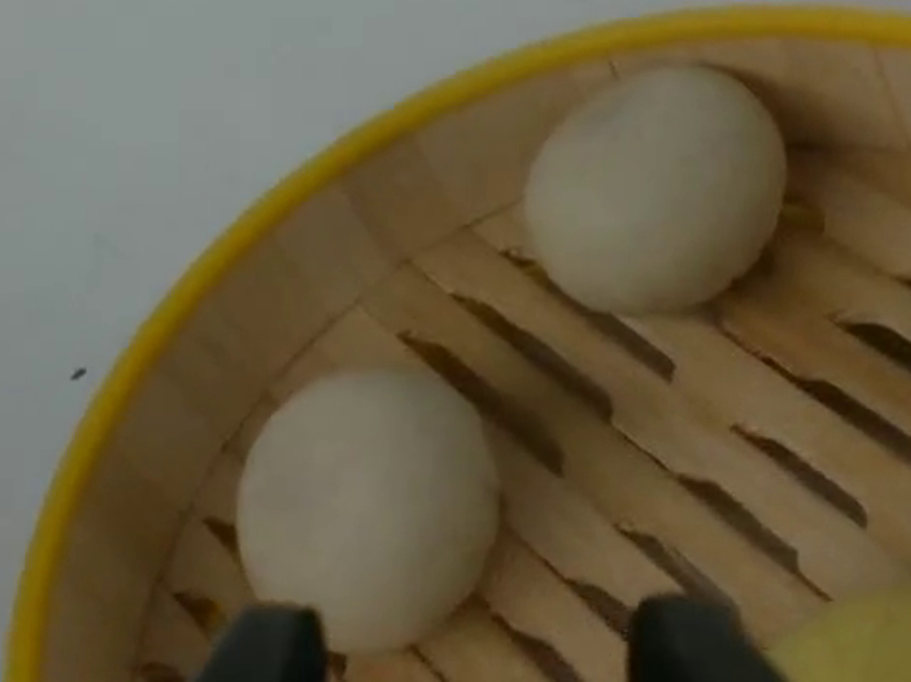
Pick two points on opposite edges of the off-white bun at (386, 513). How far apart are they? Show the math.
Actual size ≈ 4.9 cm
Edge pixels: (261, 427), (480, 577)
Apparent size = √((480 − 261)² + (577 − 427)²) = 265 px
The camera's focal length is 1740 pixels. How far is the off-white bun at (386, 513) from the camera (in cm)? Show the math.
Depth = focal length × actual size / apparent size = 1740 × 4.9 / 265 = 32.2 cm
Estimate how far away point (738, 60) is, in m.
0.348
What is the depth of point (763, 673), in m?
0.102
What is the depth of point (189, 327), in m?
0.359
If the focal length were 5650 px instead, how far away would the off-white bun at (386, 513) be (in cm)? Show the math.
Depth = focal length × actual size / apparent size = 5650 × 4.9 / 265 = 104.5 cm
